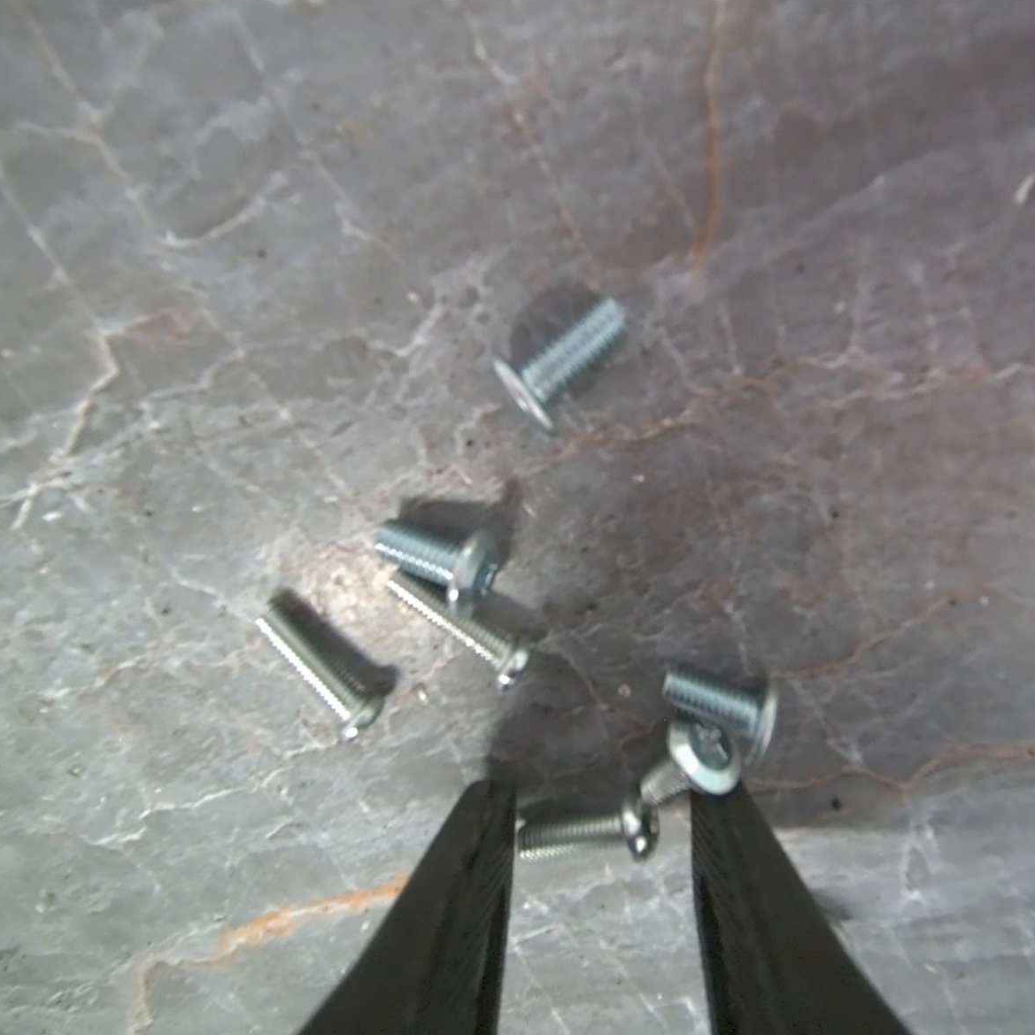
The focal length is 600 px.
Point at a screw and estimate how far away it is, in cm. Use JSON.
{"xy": [588, 339], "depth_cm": 7.0}
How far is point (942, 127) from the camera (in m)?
0.063
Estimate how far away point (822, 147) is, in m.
0.065
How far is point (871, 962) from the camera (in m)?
0.108
